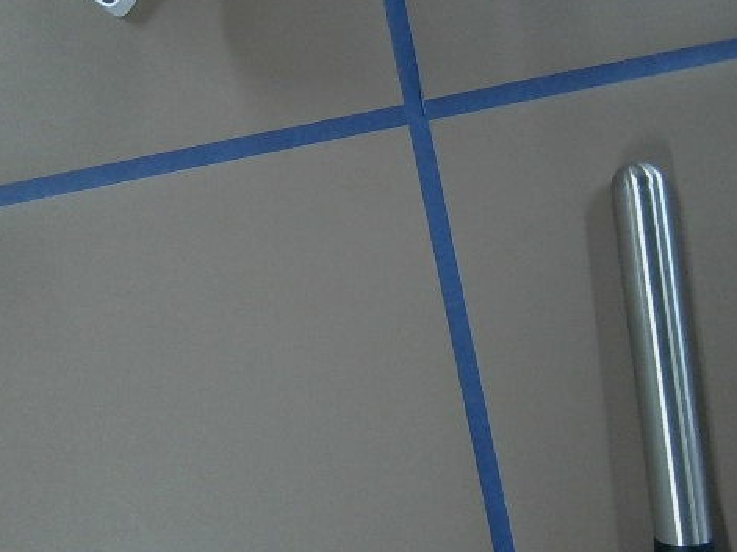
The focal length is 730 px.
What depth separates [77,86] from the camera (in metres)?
0.345

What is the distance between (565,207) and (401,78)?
0.099m

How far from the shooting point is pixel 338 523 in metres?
0.351

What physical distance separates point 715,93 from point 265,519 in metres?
0.297

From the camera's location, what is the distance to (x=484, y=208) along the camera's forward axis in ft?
1.138

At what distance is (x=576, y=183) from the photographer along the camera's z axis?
0.347 metres

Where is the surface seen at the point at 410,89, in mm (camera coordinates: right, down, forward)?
(20, -89, 345)

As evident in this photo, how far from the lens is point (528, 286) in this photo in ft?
1.142

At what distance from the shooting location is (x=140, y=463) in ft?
1.147

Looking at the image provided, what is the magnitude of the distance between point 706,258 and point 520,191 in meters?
0.095

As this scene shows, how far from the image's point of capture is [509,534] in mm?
351

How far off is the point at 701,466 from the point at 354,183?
20.8 cm

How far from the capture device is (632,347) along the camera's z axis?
0.341 m

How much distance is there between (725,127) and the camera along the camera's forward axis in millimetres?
347

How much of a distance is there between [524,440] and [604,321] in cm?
6.9

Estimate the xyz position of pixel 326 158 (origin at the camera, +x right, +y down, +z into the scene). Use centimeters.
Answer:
(-2.0, -5.6, 34.6)

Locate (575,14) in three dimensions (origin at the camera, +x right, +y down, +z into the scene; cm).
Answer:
(9.8, -12.4, 34.5)
